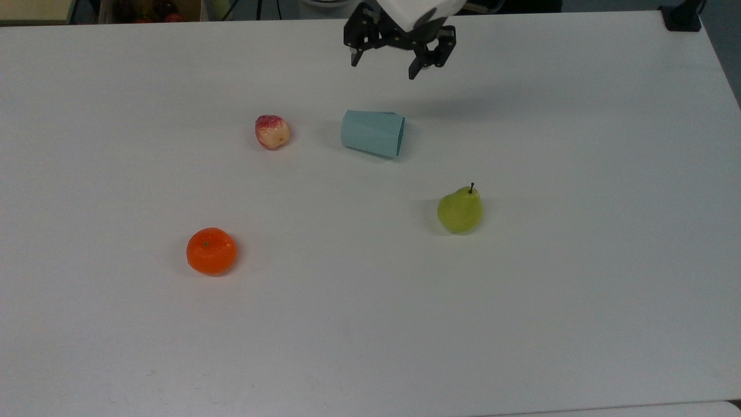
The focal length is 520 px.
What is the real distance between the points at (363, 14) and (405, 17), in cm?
11.7
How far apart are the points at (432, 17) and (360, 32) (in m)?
0.126
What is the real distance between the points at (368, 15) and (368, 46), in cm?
5.2
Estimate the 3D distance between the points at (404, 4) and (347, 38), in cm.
15.1
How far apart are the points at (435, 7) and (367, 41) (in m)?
0.153
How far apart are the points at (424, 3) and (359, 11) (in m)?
0.132
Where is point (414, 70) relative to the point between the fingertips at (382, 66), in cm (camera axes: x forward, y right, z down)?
-0.6, 4.8, 0.7
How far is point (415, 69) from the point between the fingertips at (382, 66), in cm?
5.1
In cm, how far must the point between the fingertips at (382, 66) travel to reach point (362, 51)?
5.8
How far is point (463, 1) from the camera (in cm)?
60.5
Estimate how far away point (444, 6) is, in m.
0.591
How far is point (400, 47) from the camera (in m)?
0.724
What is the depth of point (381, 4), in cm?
58.4
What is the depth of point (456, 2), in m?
0.599
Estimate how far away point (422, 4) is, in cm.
57.7
